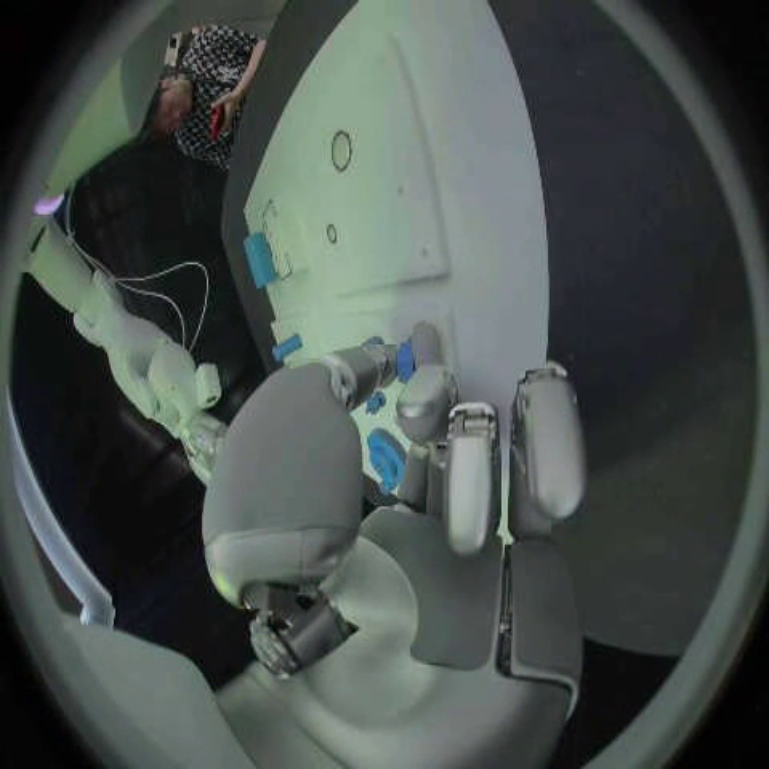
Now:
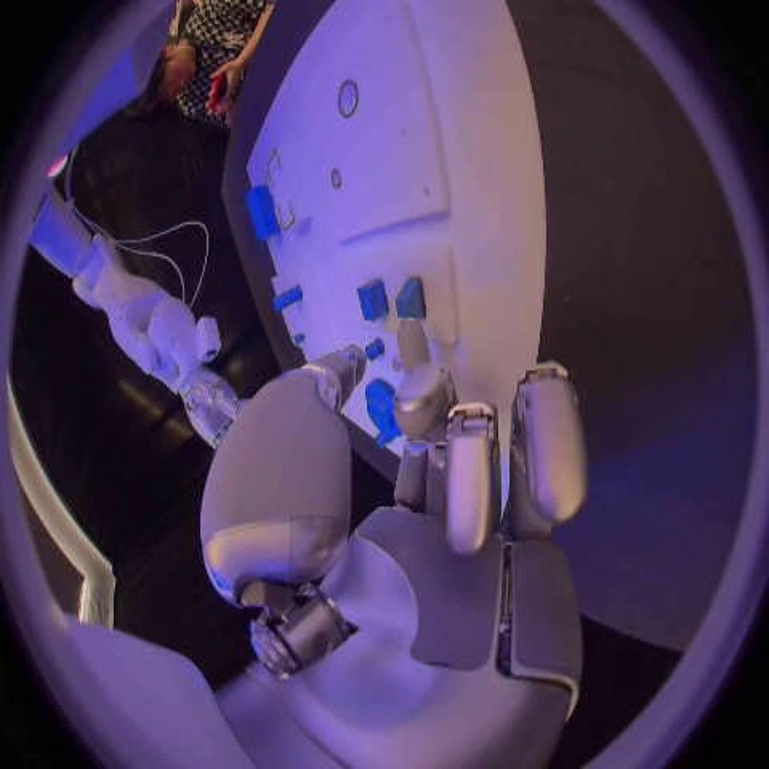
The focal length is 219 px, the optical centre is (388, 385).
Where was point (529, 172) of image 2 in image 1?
[530, 229]
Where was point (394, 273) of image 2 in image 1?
[393, 331]
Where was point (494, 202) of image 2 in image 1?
[494, 262]
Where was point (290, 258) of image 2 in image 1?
[290, 307]
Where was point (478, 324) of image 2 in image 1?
[480, 383]
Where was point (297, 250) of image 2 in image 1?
[295, 300]
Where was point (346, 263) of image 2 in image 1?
[345, 318]
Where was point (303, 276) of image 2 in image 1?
[303, 326]
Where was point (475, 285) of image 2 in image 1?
[476, 346]
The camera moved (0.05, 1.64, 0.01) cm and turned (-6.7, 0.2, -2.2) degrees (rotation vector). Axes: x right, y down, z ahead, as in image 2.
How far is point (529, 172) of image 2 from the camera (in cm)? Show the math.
In image 1: (530, 229)
Lens distortion: too large to triangulate
Depth by eye ~ 6.9 cm
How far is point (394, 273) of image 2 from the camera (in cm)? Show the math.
In image 1: (393, 331)
Lens distortion: too large to triangulate
Depth by eye ~ 14.7 cm
